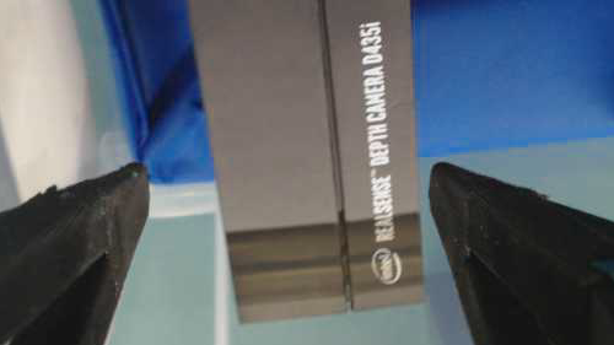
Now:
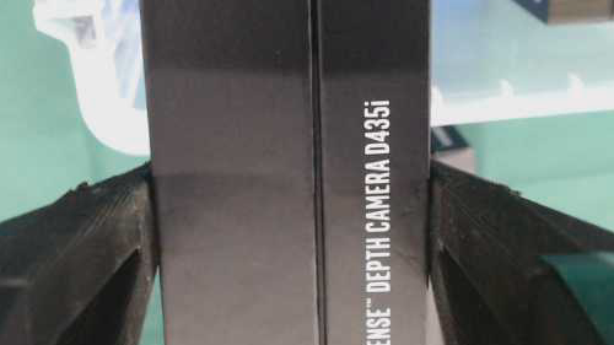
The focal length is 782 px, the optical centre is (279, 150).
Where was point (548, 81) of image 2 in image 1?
out of view
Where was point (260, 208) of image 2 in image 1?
out of view
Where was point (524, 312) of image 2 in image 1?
on the gripper
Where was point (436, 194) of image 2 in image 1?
on the gripper
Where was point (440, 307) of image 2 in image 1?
on the gripper
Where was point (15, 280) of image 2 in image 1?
on the gripper
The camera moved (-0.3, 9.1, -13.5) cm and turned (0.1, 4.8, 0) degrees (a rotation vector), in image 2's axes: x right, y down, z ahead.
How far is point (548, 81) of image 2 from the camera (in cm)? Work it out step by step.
Match in image 1: out of view, so can't triangulate
Depth ≈ 34.8 cm
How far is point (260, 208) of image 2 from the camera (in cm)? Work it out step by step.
Match in image 1: out of view, so can't triangulate
Depth ≈ 15.4 cm
